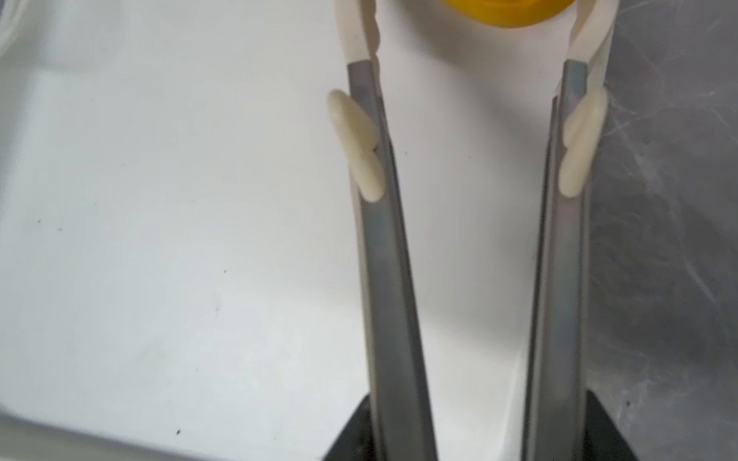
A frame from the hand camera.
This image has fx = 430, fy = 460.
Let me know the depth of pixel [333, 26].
Roughly 0.172 meters

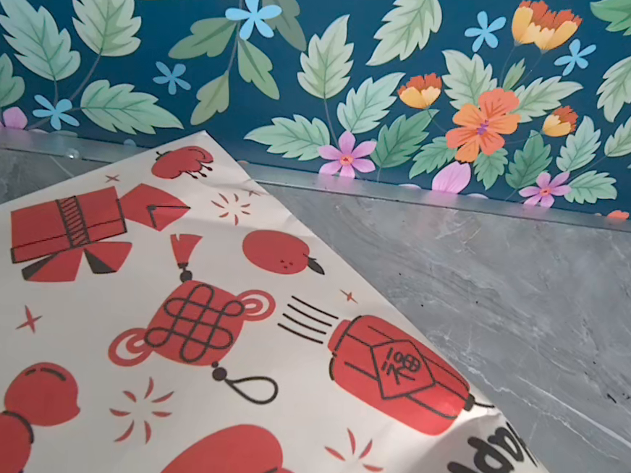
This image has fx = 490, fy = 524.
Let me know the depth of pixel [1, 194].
Roughly 0.382 meters

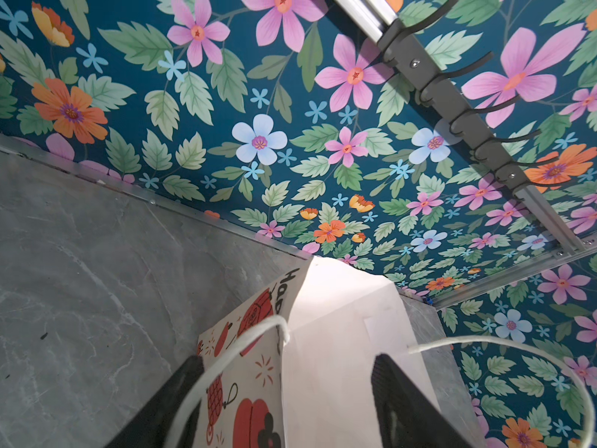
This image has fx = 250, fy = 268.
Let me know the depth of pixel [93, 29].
Roughly 0.283 meters

